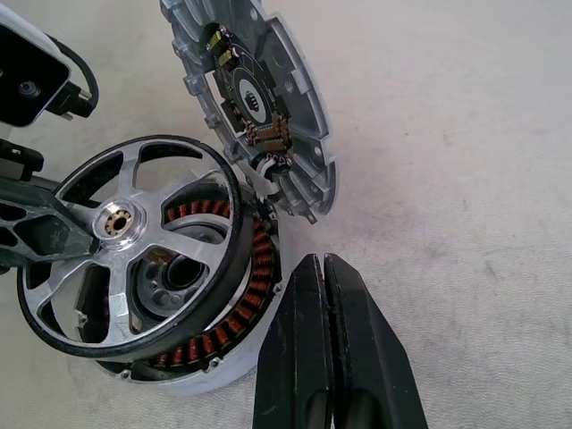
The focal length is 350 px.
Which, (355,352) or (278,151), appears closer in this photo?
(355,352)

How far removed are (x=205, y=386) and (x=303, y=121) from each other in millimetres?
101

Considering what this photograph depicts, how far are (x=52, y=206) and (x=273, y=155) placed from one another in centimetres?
7.6

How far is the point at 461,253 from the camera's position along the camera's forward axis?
0.140 meters

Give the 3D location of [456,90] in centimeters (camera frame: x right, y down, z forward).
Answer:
(9.9, -7.0, 19.9)

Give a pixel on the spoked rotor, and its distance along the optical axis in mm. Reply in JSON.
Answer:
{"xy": [125, 260], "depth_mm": 115}

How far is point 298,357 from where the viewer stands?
6.4 centimetres

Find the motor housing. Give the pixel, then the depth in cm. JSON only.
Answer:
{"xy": [223, 340], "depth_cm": 11.6}

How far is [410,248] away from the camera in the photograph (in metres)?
0.145

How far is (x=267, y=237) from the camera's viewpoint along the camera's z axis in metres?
0.129

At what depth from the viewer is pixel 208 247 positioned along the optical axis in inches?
4.55

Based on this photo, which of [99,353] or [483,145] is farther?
[483,145]

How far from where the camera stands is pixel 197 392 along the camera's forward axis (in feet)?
0.432

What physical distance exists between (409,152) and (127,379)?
0.517 feet

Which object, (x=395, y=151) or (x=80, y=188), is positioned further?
(x=395, y=151)

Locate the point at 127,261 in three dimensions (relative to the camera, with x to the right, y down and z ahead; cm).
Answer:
(-5.1, 1.6, 11.5)

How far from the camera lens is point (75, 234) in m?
0.117

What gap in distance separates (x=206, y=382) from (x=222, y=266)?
4.6cm

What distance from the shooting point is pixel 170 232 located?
0.120m
